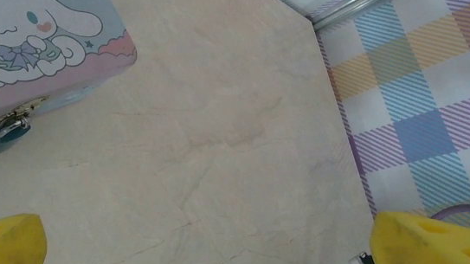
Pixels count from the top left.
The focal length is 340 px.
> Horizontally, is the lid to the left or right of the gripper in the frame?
left
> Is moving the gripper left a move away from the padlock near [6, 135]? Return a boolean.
false
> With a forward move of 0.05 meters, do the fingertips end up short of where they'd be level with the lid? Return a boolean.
true
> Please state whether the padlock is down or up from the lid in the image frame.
down
